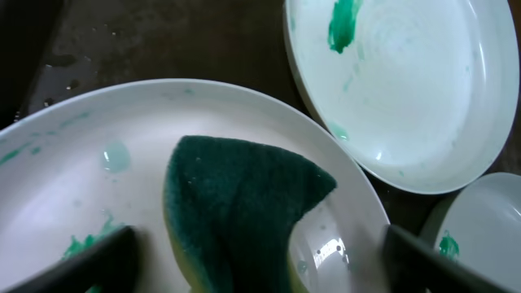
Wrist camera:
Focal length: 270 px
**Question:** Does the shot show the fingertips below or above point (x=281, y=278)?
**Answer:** In the shot, the fingertips are above point (x=281, y=278).

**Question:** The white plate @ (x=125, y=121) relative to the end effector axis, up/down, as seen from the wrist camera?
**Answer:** 3.7 centimetres up in the wrist view.

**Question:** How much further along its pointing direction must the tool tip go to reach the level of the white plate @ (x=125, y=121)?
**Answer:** Roughly 2.3 centimetres ahead of the tips.

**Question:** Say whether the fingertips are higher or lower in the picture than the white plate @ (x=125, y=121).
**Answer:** In the picture, the fingertips appear lower than the white plate @ (x=125, y=121).

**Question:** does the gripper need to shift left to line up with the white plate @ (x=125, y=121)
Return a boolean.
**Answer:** true

